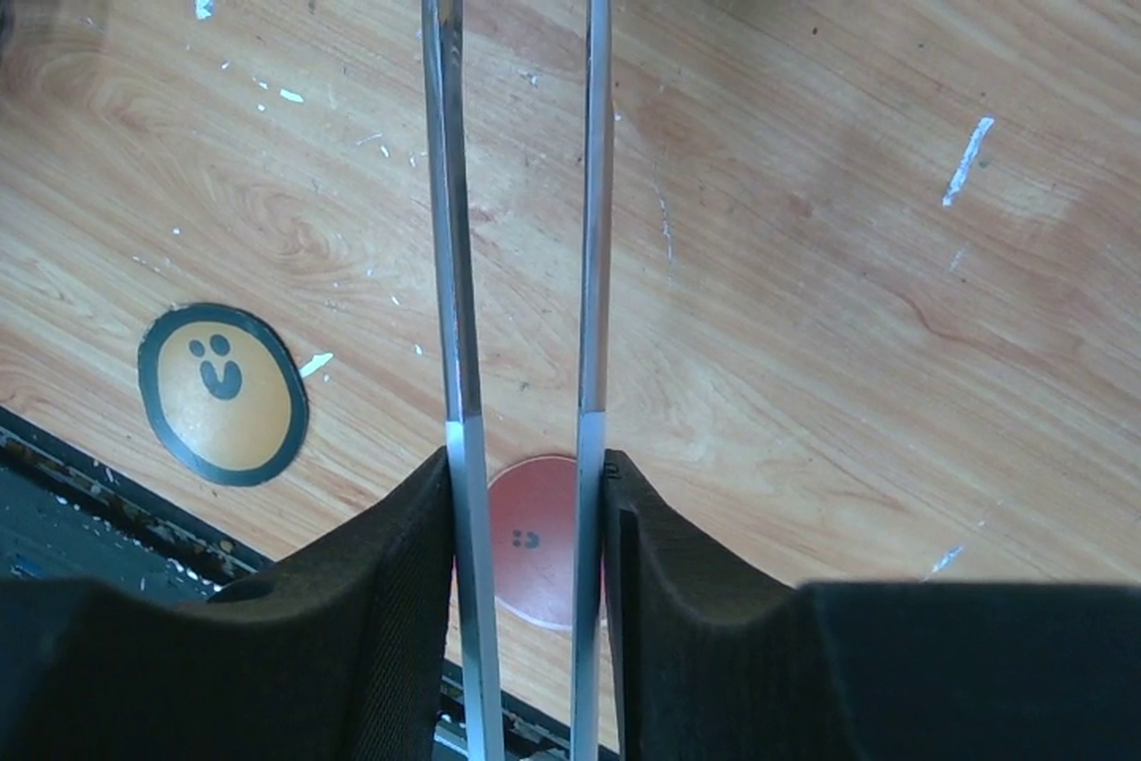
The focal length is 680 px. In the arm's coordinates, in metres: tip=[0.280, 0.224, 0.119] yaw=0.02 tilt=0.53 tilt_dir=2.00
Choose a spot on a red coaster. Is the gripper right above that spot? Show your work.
Red coaster: at (531, 490)
Spot straight below the gripper: (612, 323)
Error right in the picture ≈ -0.032 m
Error up in the picture ≈ -0.074 m
Picture right, in the arm's axes = (cos(yaw), sin(yaw)) = (cos(0.02), sin(0.02)) = (1.000, 0.020)
Picture up, in the arm's axes = (-sin(yaw), cos(yaw)) = (-0.020, 1.000)
Move = error right × picture right + error up × picture up = -0.032 × (1.000, 0.020) + (-0.074) × (-0.020, 1.000) = (-0.031, -0.075) m
Goal = tip + move = (0.280, 0.224) + (-0.031, -0.075) = (0.249, 0.149) m
Distance to move = √((-0.031)² + (-0.075)²) = 0.081 m
Lined up (within 0.02 m)? 0.081 ≥ 0.02, so no
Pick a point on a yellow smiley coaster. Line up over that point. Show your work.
Yellow smiley coaster: at (219, 379)
Spot straight below the gripper: (612, 323)
Error right in the picture ≈ -0.171 m
Error up in the picture ≈ -0.038 m
Picture right, in the arm's axes = (cos(yaw), sin(yaw)) = (cos(0.02), sin(0.02)) = (1.000, 0.020)
Picture up, in the arm's axes = (-sin(yaw), cos(yaw)) = (-0.020, 1.000)
Move = error right × picture right + error up × picture up = -0.171 × (1.000, 0.020) + (-0.038) × (-0.020, 1.000) = (-0.170, -0.041) m
Goal = tip + move = (0.280, 0.224) + (-0.170, -0.041) = (0.110, 0.183) m
Distance to move = √((-0.170)² + (-0.041)²) = 0.175 m
Already lined up (within 0.02 m)? 0.175 ≥ 0.02, so no
